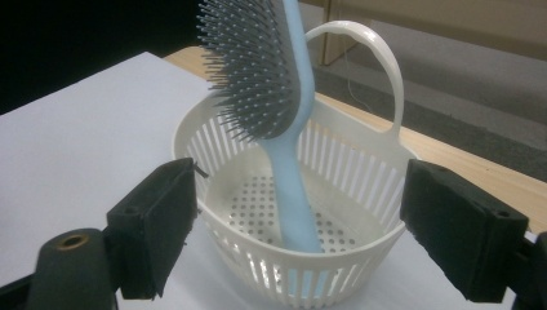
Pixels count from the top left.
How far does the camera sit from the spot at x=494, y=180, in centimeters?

30.6 cm or so.

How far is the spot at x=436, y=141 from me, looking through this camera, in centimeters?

35.0 cm, roughly.

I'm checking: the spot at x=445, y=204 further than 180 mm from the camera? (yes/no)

No.

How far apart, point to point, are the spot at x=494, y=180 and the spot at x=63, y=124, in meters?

They're about 0.517 m apart.

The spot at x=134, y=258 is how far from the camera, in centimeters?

About 6.4 cm from the camera.

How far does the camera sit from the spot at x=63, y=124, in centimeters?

Around 35.5 cm.

